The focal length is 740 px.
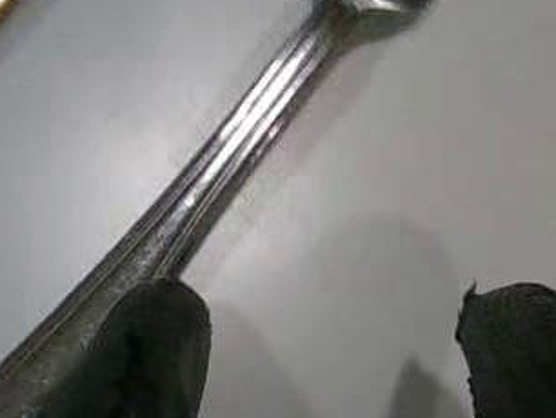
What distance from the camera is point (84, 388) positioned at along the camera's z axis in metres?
0.073

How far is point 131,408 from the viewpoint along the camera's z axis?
70mm

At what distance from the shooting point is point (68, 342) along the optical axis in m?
0.110

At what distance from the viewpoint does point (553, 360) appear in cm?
7.7

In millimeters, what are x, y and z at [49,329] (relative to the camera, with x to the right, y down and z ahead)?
(-34, 18, 111)

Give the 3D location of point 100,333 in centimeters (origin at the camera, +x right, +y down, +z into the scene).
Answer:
(-2.0, 1.4, 8.5)

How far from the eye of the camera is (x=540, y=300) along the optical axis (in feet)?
0.312

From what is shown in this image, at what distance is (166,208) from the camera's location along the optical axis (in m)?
0.123

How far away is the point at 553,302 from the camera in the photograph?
0.095 m

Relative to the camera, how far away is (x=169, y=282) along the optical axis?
0.314 ft

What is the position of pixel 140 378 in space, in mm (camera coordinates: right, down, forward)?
(-14, 17, 75)

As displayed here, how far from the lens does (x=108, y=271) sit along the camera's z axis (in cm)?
11.4
